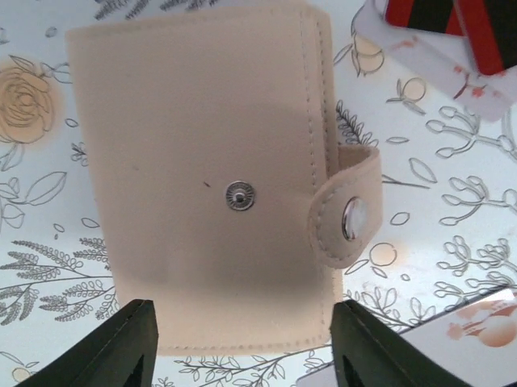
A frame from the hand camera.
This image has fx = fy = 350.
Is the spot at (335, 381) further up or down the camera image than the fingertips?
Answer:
Down
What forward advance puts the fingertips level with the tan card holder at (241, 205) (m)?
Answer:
Around 0.020 m
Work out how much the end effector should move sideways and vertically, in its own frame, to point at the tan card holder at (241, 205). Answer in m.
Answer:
0.001 m left, 0.025 m up
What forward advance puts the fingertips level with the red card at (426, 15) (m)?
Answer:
Around 0.042 m
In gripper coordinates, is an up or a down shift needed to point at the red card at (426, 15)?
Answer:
Up
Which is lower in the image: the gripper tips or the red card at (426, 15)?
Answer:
The gripper tips
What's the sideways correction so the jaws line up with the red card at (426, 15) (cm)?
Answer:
5.2 cm right
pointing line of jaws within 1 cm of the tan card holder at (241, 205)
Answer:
No
